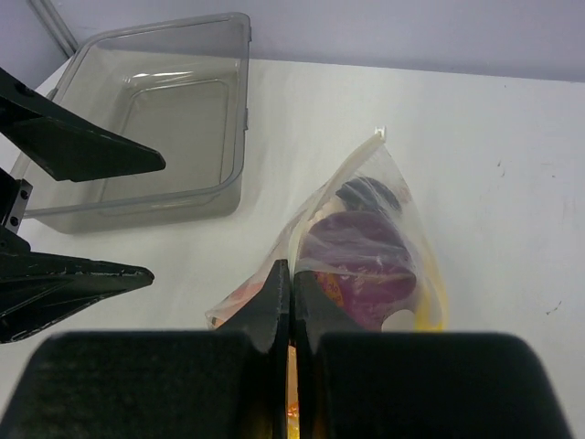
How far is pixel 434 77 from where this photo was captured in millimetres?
607

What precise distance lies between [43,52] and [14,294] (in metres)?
0.848

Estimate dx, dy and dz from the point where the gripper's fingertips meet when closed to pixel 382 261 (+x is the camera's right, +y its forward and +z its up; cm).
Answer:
(4.0, 1.0, 0.3)

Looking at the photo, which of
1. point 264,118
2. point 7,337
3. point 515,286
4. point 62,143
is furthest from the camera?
point 264,118

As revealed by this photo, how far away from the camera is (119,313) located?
16.59 inches

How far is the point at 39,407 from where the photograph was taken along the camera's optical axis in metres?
0.030

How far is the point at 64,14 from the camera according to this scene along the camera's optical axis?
2.501 ft

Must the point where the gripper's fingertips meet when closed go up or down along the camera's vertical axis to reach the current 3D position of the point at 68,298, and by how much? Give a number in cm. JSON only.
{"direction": "down", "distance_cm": 2.0}

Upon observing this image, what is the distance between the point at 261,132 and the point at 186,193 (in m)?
0.218

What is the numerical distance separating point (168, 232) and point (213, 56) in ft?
1.266

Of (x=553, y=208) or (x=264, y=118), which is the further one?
(x=264, y=118)

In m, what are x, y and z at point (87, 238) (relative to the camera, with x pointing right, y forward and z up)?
(-0.289, 0.491, -0.020)

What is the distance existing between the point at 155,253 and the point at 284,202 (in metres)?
0.182

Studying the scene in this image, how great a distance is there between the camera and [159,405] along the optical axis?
0.030 meters

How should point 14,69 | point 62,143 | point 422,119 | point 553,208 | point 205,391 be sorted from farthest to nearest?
1. point 14,69
2. point 422,119
3. point 553,208
4. point 62,143
5. point 205,391

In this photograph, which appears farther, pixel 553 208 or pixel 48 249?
pixel 48 249

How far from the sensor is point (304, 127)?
1.874 feet

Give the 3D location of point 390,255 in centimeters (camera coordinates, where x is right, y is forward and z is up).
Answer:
(4.3, 16.3, -1.5)

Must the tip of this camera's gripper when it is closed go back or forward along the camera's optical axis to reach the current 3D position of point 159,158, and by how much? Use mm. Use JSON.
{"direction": "forward", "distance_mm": 80}

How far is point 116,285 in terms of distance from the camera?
0.600 feet

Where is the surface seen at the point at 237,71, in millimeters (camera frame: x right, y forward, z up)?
(-110, 668, 284)

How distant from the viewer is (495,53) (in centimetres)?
57.5

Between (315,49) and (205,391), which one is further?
(315,49)

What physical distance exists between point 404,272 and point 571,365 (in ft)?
0.976

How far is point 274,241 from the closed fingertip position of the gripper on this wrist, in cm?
30.5

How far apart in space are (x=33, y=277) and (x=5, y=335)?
0.052 meters

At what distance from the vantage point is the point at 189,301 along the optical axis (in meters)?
0.421
